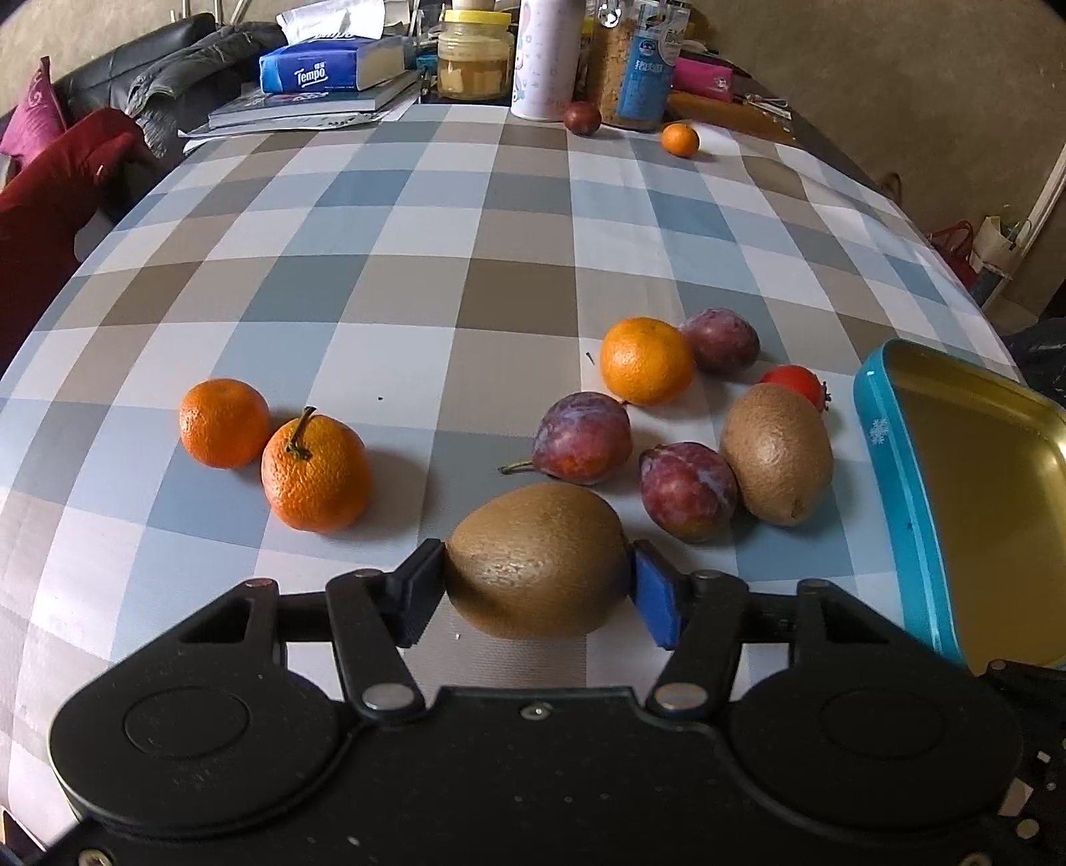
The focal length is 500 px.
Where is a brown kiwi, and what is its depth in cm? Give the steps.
Position in the image: (537, 559)
Edges: (447, 562), (628, 558)
Size in the image = sqrt((628 - 447)^2 + (562 - 558)^2) = 181 px
Real size ≈ 5.1 cm
Depth = focal length * real size / size in the image = 500 * 5.1 / 181 = 14.1 cm
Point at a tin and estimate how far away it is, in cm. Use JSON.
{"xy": [894, 467], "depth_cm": 19.9}
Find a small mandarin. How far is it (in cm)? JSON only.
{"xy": [679, 140], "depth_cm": 41.7}
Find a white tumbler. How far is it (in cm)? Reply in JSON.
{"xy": [547, 61], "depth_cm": 39.7}
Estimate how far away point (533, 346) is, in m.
0.250
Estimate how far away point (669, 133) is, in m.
0.420
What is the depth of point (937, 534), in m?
0.163
